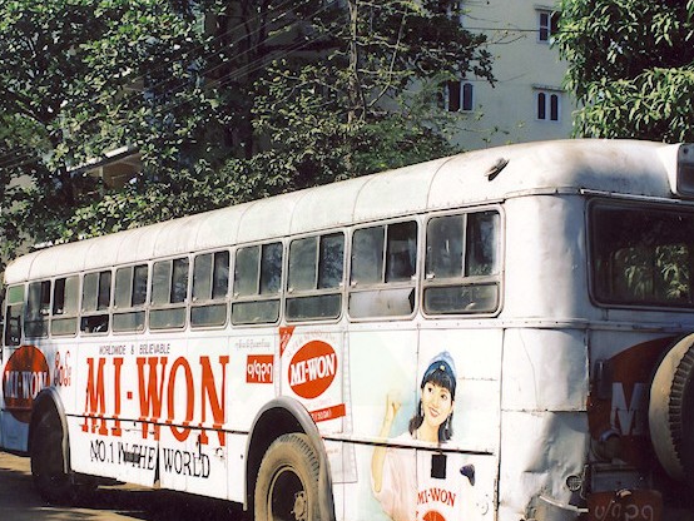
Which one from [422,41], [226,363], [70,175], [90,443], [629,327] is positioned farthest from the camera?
[70,175]

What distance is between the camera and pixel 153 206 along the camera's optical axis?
20301 mm

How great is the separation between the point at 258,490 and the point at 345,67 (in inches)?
413

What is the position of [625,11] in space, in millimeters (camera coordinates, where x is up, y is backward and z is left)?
(2760, -14333, -3091)

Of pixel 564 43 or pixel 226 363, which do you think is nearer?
pixel 226 363

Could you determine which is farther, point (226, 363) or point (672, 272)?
point (226, 363)

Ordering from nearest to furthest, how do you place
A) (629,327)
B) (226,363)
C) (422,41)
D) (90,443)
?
(629,327), (226,363), (90,443), (422,41)

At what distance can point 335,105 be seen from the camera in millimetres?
18319

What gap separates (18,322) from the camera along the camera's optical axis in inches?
597

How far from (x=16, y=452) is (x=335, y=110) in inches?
264

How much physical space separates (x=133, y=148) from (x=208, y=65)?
1975 millimetres

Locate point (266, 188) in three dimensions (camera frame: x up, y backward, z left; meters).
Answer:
(1.05, -18.57, 1.18)

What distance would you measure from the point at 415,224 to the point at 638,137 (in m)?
6.78

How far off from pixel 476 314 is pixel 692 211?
1534mm

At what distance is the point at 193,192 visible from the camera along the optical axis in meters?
19.9

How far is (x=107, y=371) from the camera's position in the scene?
12714 millimetres

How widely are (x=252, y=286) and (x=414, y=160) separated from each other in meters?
7.28

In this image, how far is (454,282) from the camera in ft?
26.0

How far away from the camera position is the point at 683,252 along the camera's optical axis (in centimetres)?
798

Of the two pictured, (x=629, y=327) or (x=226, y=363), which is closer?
(x=629, y=327)

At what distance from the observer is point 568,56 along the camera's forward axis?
48.9ft

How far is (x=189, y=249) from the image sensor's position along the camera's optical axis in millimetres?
11380

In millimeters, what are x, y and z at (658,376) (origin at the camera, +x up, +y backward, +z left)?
(-662, -7356, -1776)
